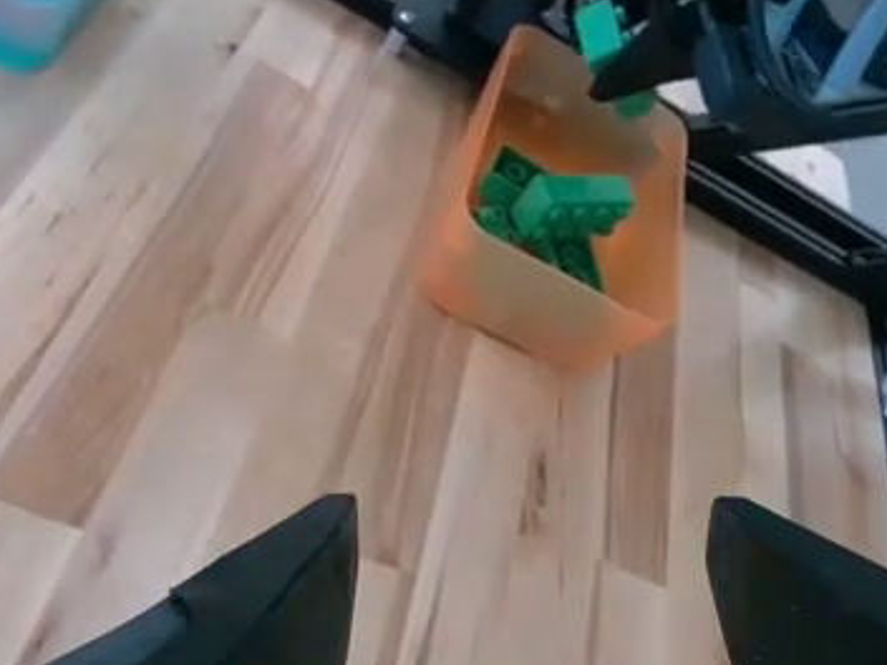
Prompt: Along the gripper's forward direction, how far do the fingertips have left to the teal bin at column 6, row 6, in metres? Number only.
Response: 0.304

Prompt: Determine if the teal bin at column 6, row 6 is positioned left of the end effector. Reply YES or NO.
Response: YES

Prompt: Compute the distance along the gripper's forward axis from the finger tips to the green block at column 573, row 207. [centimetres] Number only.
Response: 35.9

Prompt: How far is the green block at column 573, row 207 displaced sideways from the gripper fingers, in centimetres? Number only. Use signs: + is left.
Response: -4.3

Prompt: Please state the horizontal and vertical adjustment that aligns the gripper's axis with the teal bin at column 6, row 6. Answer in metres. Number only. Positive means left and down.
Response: (0.222, -0.096)

